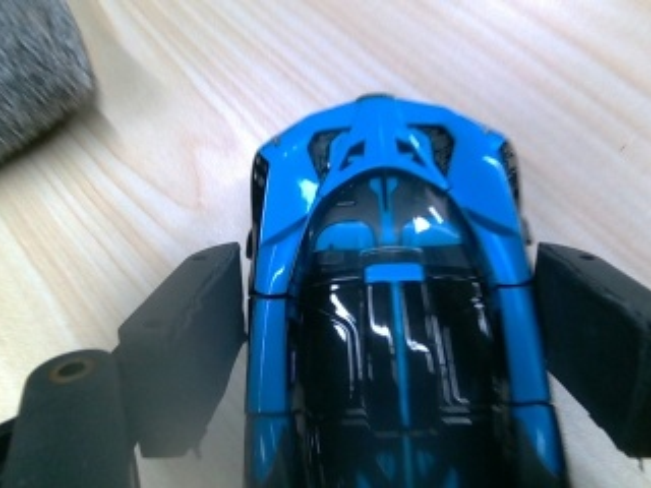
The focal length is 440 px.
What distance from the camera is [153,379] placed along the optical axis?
2.59 inches

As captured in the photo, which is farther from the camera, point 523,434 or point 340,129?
point 340,129

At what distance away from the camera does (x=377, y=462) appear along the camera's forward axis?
6.4 centimetres

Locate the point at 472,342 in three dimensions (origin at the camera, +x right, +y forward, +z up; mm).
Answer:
(24, 70, -16)

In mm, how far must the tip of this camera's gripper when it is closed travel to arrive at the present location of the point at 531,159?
62

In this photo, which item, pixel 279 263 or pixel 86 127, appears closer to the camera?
pixel 279 263

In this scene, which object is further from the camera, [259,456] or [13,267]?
[13,267]

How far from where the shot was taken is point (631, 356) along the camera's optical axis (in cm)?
6.4

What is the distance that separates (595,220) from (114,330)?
140 mm

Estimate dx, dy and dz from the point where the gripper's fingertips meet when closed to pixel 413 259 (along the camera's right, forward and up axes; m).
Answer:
(0.000, -0.036, 0.004)

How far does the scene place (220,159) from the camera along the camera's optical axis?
14.5 cm

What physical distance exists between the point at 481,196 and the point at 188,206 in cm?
8.7

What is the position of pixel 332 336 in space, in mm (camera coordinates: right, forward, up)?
(1, 73, -15)

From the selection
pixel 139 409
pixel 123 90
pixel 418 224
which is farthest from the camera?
pixel 123 90

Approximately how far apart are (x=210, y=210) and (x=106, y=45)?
87 millimetres

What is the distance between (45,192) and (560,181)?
6.39 inches

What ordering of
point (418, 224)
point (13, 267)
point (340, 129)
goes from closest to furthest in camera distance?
1. point (418, 224)
2. point (340, 129)
3. point (13, 267)

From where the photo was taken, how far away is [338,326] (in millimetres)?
73

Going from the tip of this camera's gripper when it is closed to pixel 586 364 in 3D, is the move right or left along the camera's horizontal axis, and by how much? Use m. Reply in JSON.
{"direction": "right", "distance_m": 0.030}

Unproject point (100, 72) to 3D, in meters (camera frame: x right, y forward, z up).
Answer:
(-0.082, 0.167, 0.063)

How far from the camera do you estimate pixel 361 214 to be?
0.10 m

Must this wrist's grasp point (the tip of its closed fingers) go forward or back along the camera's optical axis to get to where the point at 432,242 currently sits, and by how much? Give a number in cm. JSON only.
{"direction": "back", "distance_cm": 3.2}

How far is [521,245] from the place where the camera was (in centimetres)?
8.5

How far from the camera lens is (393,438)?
65mm

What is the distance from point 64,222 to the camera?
0.467 ft

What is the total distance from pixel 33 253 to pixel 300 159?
0.09 m

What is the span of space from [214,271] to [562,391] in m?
0.08
